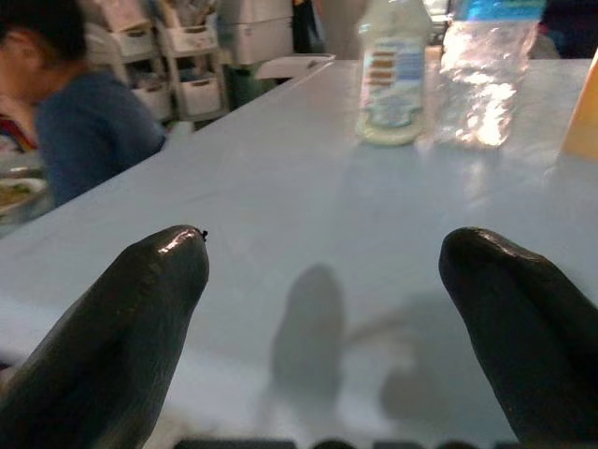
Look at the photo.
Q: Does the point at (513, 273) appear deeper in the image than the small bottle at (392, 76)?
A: no
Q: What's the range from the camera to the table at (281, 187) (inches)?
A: 10.6 inches
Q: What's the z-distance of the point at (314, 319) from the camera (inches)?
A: 6.3 inches
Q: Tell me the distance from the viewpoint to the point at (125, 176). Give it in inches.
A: 12.0 inches
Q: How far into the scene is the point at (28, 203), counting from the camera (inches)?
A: 33.8 inches
